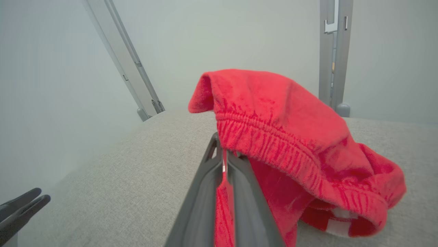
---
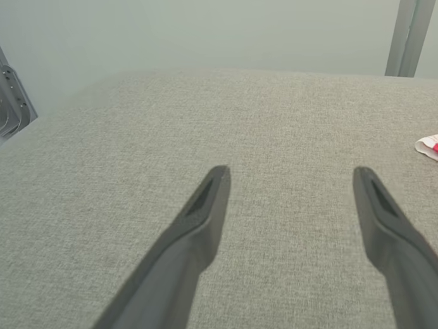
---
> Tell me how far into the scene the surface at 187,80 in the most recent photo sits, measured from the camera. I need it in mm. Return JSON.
{"result_mm": 427}
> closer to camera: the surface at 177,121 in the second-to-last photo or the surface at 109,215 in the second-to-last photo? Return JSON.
{"result": "surface at 109,215 in the second-to-last photo"}
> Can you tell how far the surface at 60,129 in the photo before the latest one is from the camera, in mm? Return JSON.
{"result_mm": 793}
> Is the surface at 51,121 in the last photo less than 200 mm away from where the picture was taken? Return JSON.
{"result": false}
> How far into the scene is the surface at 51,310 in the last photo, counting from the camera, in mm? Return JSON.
{"result_mm": 194}
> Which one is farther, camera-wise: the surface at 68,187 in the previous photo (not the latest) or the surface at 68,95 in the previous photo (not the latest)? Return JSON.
{"result": "surface at 68,95 in the previous photo (not the latest)"}
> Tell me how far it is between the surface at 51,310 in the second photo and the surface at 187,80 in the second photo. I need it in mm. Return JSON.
{"result_mm": 308}
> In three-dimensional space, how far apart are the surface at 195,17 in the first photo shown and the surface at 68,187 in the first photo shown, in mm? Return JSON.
{"result_mm": 699}
